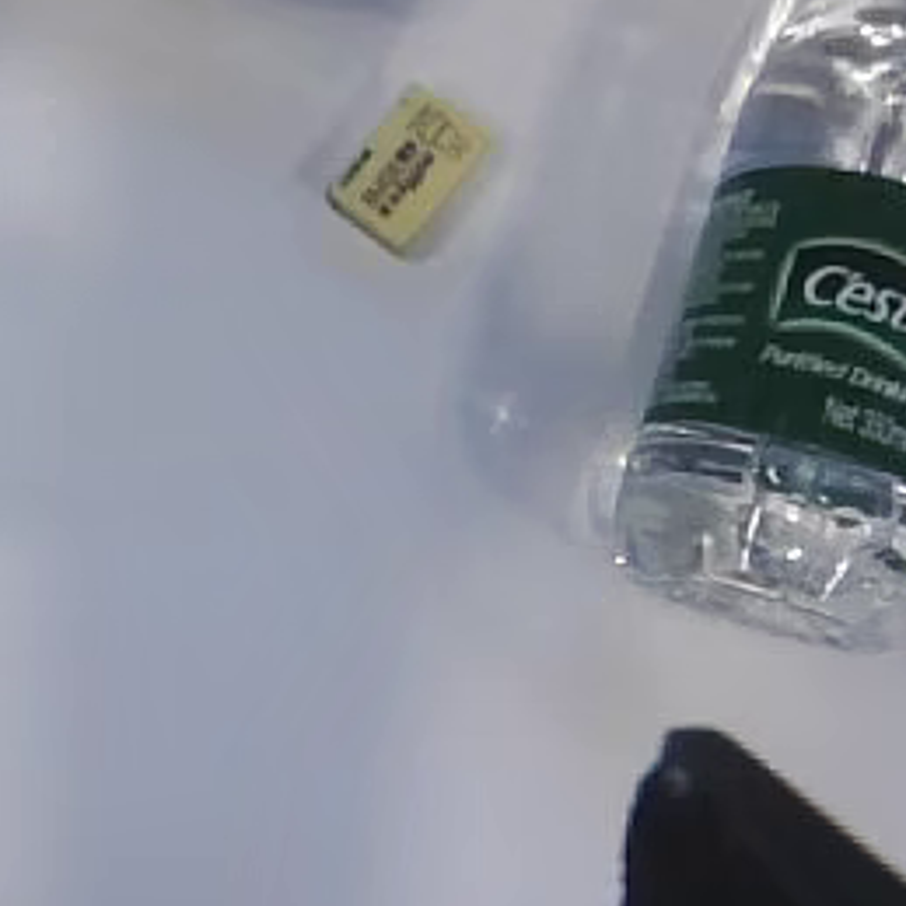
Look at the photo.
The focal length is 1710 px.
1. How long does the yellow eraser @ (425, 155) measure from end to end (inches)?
approx. 1.3 in
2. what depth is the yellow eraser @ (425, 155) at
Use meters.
approx. 0.375 m
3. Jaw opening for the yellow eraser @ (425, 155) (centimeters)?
approx. 2.1 cm
